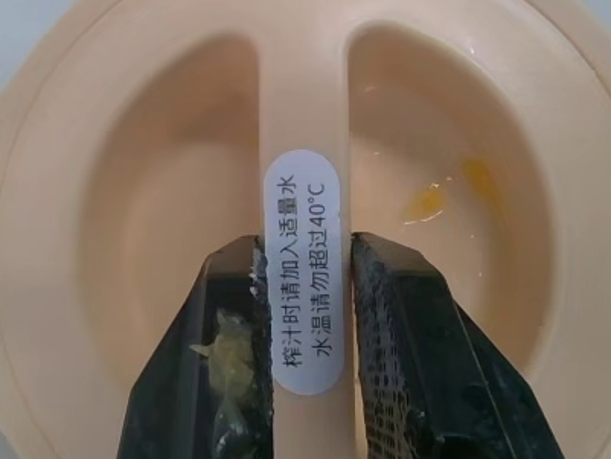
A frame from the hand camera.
Query: Is the beige lid at pixel (311,206) less than 6 centimetres away from where the picture was taken? Return a boolean.
Result: false
Query: So how far away from us is the spot at pixel (179,188) in this picture? Answer in a sentence.
Result: The camera is 12.3 centimetres from the spot at pixel (179,188).
Query: In terms of depth, which comes first from the camera: the spot at pixel (410,308) or the spot at pixel (195,116)? Tell me briefly.
Result: Closer: the spot at pixel (410,308)
